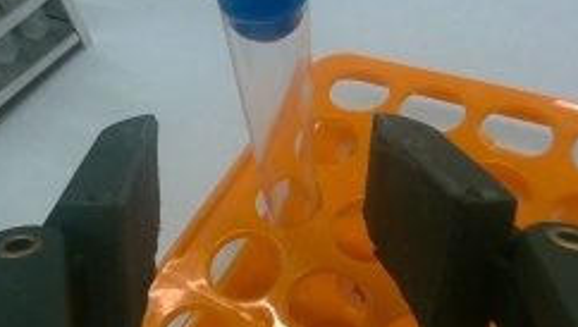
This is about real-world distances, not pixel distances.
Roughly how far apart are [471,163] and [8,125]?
23.3 centimetres

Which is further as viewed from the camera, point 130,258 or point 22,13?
point 22,13

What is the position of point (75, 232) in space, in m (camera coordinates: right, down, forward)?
(-0.031, 0.010, 0.072)

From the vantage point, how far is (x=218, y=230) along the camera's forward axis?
0.14 metres

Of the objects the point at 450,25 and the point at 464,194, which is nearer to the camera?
the point at 464,194

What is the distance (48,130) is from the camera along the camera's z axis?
24.0cm

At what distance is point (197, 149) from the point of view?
22.2 centimetres

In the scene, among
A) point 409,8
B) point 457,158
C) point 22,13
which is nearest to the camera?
point 457,158

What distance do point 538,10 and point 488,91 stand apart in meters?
0.12

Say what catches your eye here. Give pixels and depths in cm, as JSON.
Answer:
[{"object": "orange rack", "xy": [560, 149], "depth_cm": 14.3}]

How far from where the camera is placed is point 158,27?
0.28 metres

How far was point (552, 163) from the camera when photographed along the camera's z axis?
0.459 ft

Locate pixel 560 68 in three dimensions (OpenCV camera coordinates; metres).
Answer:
(0.111, -0.040, 0.229)

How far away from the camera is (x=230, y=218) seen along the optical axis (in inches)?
5.45

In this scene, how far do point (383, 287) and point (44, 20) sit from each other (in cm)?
22.5

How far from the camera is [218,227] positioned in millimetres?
137

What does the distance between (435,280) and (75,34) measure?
0.25 meters

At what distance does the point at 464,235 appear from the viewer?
7.6 centimetres
